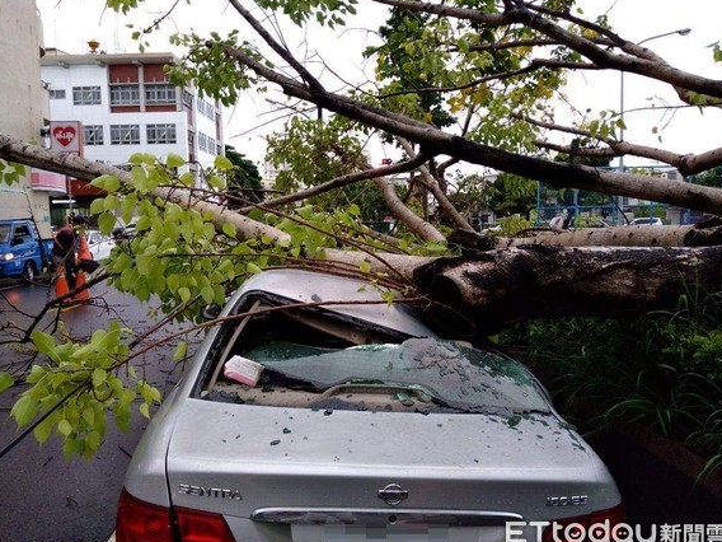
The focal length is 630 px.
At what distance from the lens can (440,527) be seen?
1724 millimetres

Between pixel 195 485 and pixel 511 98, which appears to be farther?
pixel 511 98

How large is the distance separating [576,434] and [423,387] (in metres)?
0.57

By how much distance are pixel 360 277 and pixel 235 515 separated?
188cm

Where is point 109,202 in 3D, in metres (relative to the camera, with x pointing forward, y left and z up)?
(2.71, 1.09, 0.29)

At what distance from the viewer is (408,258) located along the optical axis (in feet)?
12.0

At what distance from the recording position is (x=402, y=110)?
7363mm

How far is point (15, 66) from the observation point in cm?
2503

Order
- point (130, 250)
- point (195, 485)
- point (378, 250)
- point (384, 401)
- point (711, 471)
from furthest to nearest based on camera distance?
point (378, 250) → point (130, 250) → point (711, 471) → point (384, 401) → point (195, 485)

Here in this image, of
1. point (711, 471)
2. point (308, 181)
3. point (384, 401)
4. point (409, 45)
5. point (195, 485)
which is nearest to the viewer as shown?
point (195, 485)

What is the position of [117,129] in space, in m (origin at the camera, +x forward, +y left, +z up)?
(55.41, 21.47, 12.50)

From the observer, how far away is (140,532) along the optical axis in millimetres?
1756

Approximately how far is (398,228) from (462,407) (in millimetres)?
5723

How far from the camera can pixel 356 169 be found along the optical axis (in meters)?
9.19

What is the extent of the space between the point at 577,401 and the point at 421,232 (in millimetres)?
2845

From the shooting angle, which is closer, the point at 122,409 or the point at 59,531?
the point at 122,409

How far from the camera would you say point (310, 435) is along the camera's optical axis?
196 cm

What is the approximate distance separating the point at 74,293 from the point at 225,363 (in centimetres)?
166

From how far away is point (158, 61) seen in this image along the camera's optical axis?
54115mm

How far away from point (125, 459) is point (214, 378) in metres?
2.55

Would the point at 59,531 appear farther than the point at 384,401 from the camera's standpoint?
Yes

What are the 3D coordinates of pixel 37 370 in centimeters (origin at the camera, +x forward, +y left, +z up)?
(222, 114, -35)

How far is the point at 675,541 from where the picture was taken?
300 centimetres
